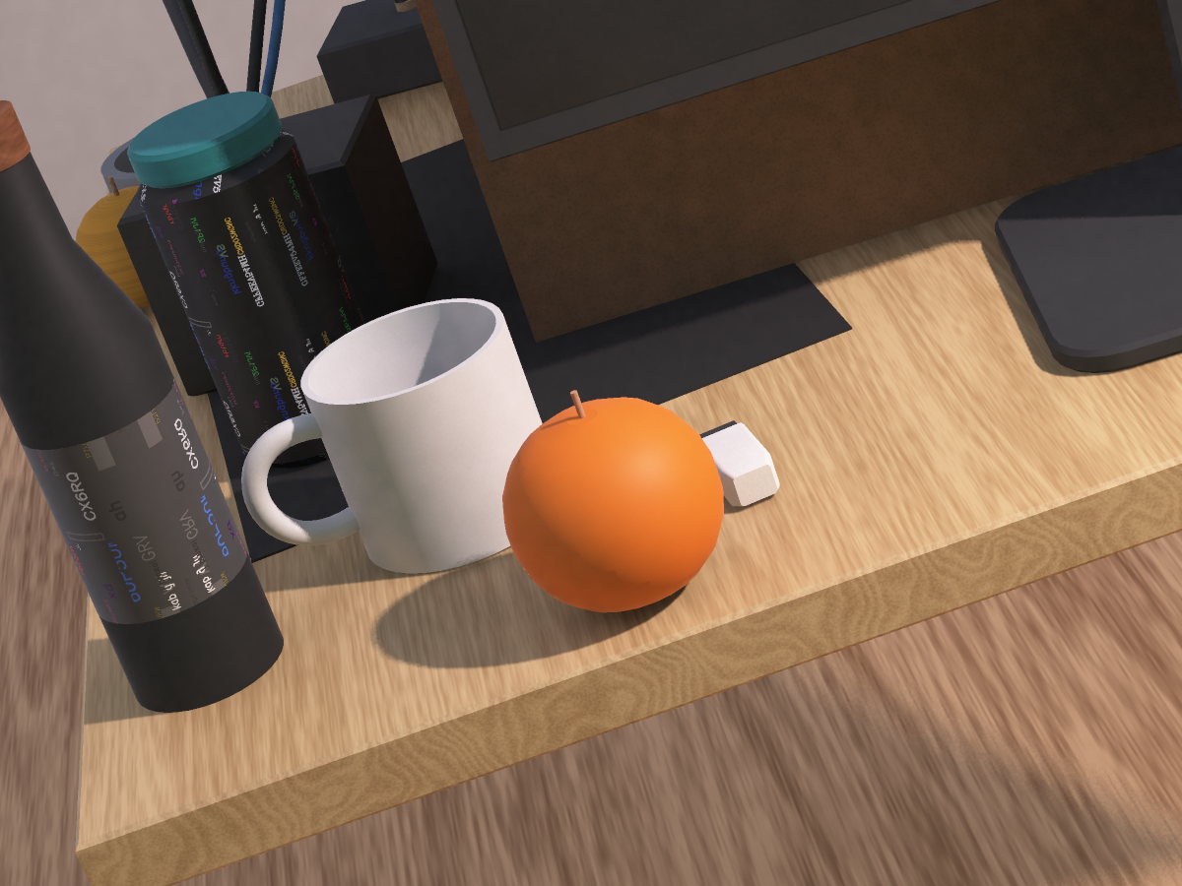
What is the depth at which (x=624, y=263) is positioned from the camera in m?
1.24

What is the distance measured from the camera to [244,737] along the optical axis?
1.02m

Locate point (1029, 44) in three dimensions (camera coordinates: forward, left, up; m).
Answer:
(1.207, -0.187, 0.169)

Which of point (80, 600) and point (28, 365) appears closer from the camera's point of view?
point (28, 365)

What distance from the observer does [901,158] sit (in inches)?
48.30

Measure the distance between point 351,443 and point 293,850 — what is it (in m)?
1.23

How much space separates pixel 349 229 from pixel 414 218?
8.1 centimetres

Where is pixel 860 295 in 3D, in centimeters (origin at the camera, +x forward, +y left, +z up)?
(119.6, -11.3, 6.2)

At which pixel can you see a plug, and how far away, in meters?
(741, 464), 1.056 meters

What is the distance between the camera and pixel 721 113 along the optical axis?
1214 mm

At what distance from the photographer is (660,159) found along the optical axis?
48.11 inches

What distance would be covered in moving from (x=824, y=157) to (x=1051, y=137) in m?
0.10

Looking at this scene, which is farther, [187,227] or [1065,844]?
[1065,844]

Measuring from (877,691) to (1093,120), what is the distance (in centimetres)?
101.9

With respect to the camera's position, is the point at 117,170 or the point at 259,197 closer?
the point at 259,197

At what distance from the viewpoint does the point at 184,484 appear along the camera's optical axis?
1.03 metres

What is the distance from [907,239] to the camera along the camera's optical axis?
1232 mm

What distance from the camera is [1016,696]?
6.962 feet
